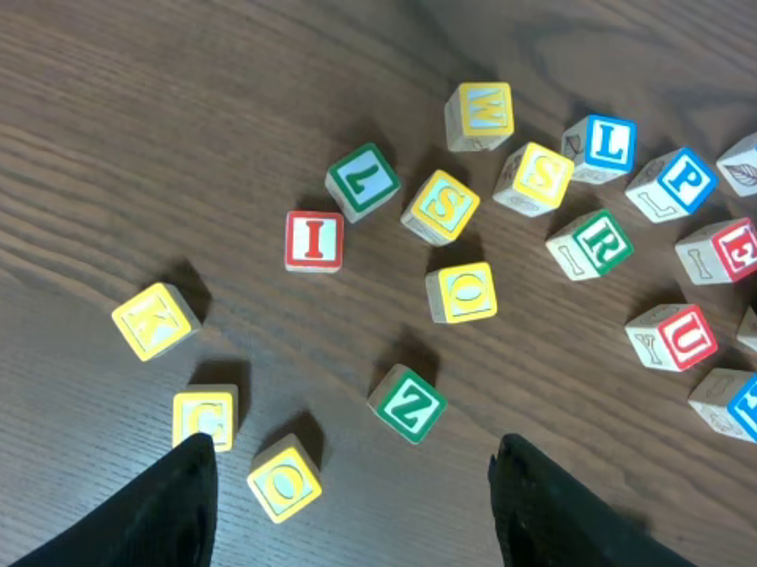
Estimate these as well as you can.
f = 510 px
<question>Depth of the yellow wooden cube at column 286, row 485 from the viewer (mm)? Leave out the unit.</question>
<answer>263</answer>
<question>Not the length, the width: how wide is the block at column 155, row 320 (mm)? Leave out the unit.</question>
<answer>34</answer>
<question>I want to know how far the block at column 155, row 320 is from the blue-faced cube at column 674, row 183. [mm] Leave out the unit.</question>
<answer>301</answer>
